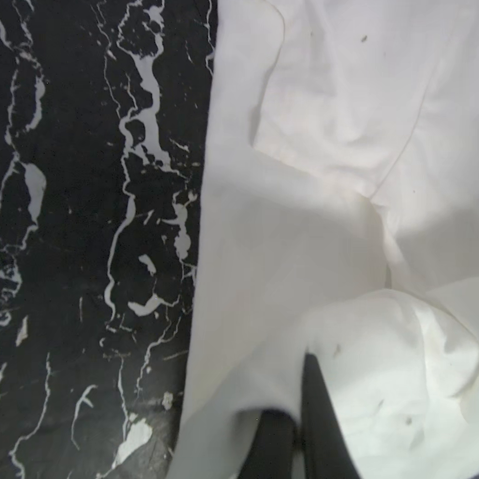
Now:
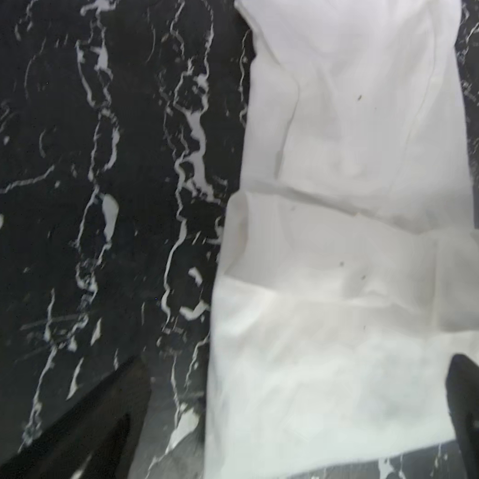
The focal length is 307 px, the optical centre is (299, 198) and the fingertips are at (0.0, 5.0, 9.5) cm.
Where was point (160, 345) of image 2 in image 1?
[104, 346]
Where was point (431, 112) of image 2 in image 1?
[458, 59]
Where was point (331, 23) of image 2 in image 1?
out of view
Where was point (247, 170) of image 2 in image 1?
[213, 133]
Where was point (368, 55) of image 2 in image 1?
out of view
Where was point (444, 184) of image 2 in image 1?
[468, 153]
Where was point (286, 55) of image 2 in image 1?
out of view
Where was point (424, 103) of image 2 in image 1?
[449, 47]
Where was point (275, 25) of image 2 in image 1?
out of view
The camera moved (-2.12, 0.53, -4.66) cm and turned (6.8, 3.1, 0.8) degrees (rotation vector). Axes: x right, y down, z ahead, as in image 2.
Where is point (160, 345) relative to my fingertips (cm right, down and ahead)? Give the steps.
In image 1: (104, 346)
Lens distortion: small
Without the rotation = (104, 346) rotated by (-6.8, -3.1, -0.8) degrees = (67, 404)
Disparity in x = 67 − 160 = -93 px
Pixels from centre = 67 − 299 = -232 px
Depth = (focal length × move right − pixels from centre × move ahead) / disparity = (307 × (-2.12) − (-232) × (-4.66)) / (-93) = (-650.84 − 1081.12) / (-93) = -1731.96 / (-93) = 18.6 cm
Right of the camera ≈ -8.4 cm
Down from the camera ≈ 8.3 cm
Offset = (right, down, depth) − fingertips = (-8.4, 8.3, 18.6) − (0.0, 5.0, 9.5) = (-8.4, 3.3, 9.1) cm
Between the fingers? no
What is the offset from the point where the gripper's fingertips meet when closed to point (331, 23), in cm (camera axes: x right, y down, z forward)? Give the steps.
In image 1: out of view, so can't triangulate
Depth by eye ≈ 26.7 cm
Right of the camera ≈ 2.8 cm
Down from the camera ≈ -14.3 cm
Offset = (right, down, depth) − fingertips = (2.8, -14.3, 26.7) − (0.0, 5.0, 9.5) = (2.8, -19.3, 17.2) cm
Between the fingers? no
